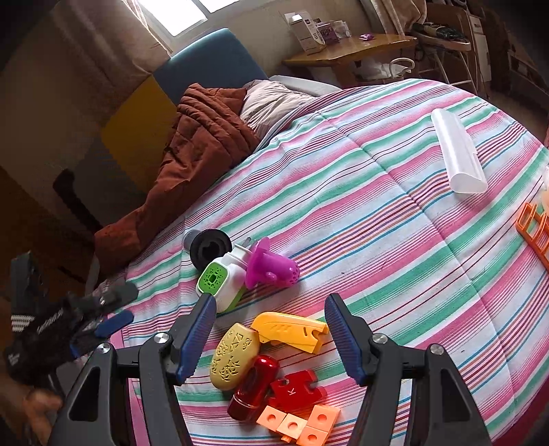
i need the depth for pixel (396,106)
The camera is 10.6 in from pixel (396,106).
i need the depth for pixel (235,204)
The camera is 12.8 in from pixel (235,204).
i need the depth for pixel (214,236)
The camera is 10.2 in from pixel (214,236).
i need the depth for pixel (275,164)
The camera is 13.1 in from pixel (275,164).
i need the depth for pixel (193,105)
The camera is 16.7 in from pixel (193,105).
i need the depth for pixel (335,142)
The camera is 11.5 in from pixel (335,142).
